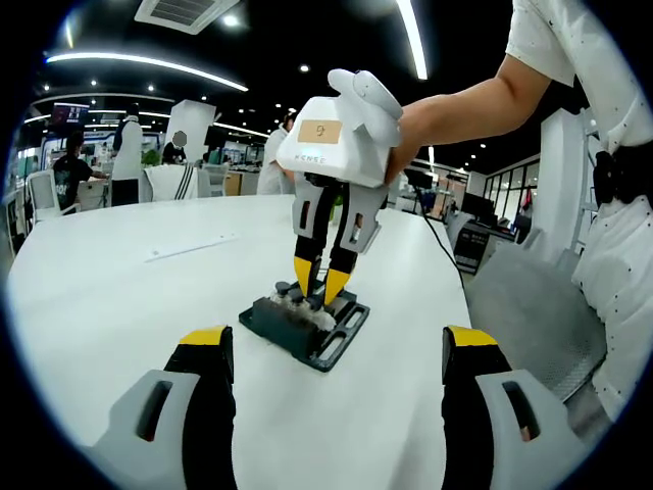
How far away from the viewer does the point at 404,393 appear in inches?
7.18

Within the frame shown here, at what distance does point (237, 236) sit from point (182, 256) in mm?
196

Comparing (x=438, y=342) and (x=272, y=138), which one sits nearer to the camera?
(x=438, y=342)

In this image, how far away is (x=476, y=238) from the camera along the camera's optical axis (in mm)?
2365

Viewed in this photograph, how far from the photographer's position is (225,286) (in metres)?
0.327

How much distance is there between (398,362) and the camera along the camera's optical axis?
0.759 feet

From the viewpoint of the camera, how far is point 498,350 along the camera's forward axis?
6.7 centimetres

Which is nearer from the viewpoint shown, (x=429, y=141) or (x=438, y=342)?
(x=429, y=141)

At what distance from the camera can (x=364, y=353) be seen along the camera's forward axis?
24.4 centimetres

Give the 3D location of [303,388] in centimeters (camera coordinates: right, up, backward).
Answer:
(-3.0, -15.3, -17.8)

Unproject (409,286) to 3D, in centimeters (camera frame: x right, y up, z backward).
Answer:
(17.3, -11.2, -46.2)

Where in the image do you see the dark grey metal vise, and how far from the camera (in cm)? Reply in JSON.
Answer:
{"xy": [337, 337], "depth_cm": 26.5}

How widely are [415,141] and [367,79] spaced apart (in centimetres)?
10.4

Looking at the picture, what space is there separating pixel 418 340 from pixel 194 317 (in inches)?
12.64

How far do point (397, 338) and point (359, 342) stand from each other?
0.060m

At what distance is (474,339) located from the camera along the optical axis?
0.262 feet

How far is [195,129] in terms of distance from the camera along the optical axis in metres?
3.241

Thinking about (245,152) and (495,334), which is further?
(245,152)
